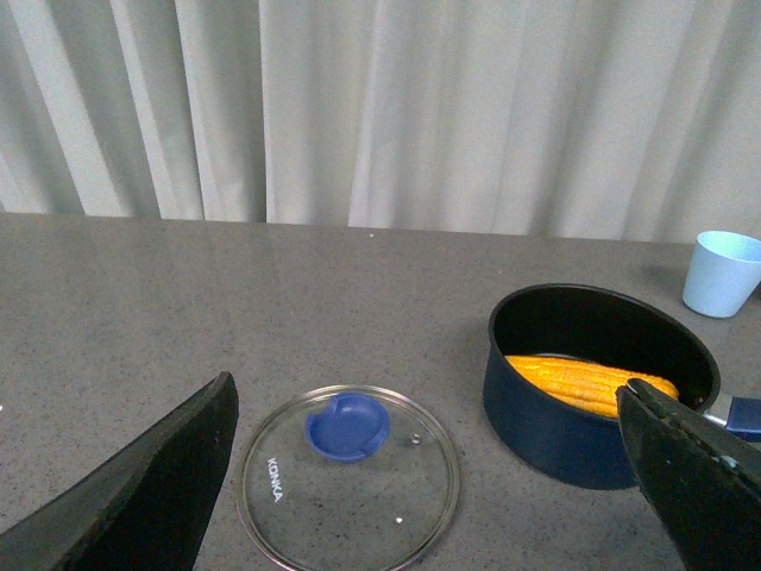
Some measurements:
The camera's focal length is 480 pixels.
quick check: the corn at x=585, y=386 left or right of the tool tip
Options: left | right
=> right
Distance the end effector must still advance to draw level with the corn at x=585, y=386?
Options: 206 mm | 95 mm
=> 206 mm
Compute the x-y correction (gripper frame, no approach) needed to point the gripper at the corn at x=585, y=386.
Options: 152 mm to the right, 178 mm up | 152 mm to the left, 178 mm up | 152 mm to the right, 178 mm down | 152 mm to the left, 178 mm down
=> 152 mm to the right, 178 mm down
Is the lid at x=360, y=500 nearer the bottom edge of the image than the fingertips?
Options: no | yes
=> yes
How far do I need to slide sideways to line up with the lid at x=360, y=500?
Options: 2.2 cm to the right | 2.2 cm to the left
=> 2.2 cm to the left
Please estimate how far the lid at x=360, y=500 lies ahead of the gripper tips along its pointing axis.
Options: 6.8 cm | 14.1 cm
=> 14.1 cm
